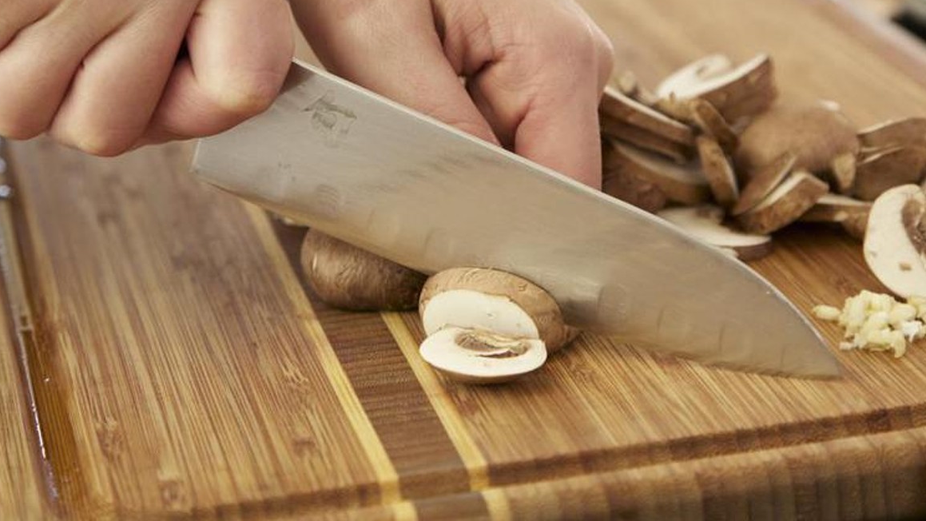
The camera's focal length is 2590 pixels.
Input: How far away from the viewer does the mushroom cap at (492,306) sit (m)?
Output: Roughly 0.715 m.
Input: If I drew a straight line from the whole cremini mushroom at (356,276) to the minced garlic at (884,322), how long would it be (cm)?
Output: Somewhere around 15.0 cm.
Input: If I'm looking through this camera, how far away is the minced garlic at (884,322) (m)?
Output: Approximately 0.725 m.
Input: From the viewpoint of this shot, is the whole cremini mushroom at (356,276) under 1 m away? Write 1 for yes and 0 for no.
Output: 1
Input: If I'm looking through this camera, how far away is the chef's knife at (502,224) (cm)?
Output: It's about 72.5 cm away.
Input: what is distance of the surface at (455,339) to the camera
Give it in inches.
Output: 27.9 in.
